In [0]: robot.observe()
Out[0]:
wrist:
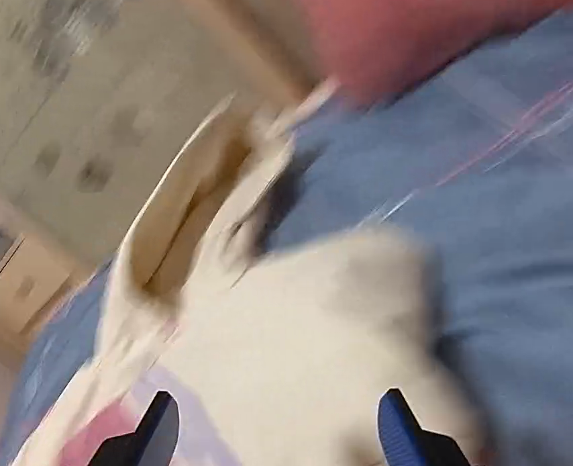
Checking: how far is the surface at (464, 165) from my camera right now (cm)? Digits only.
37.7

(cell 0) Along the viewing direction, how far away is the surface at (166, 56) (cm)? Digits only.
84.8

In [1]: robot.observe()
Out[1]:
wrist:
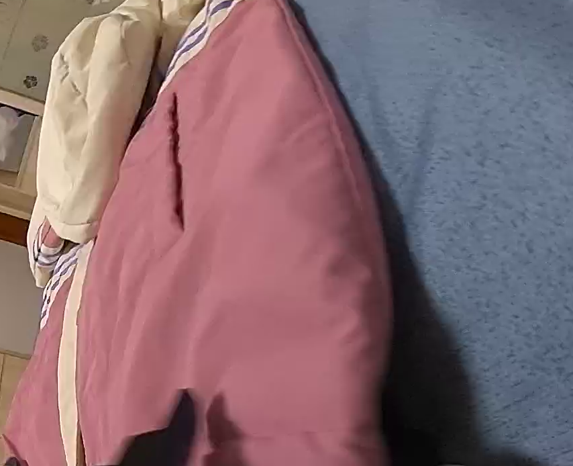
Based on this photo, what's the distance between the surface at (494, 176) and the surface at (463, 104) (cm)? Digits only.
2.4

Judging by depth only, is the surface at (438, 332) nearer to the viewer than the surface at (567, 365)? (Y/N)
N

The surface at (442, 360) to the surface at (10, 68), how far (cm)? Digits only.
146.1

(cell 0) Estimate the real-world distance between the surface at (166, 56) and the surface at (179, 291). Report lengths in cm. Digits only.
62.7

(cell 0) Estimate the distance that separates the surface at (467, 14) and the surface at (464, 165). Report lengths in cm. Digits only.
23.4

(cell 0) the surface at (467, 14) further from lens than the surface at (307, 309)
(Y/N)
Y

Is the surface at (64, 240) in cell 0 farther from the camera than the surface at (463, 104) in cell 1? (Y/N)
Y

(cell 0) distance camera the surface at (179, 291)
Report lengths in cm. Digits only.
46.1

